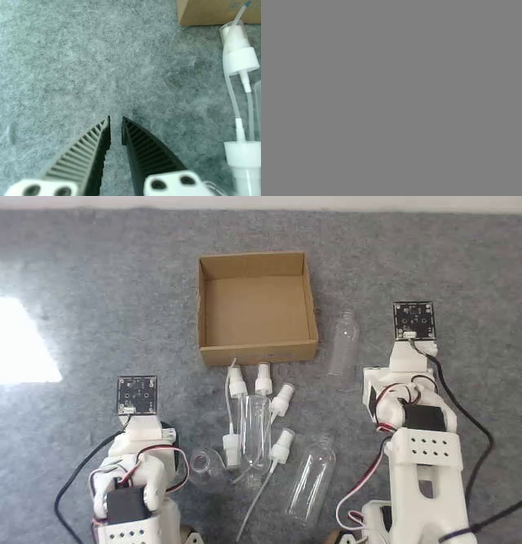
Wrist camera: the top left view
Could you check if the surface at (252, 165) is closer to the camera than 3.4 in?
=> no
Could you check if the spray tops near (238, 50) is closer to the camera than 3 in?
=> no
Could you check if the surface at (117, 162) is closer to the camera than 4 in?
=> no
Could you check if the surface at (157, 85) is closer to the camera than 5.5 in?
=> no
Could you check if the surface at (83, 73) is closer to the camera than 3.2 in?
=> no
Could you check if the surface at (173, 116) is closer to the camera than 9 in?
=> yes
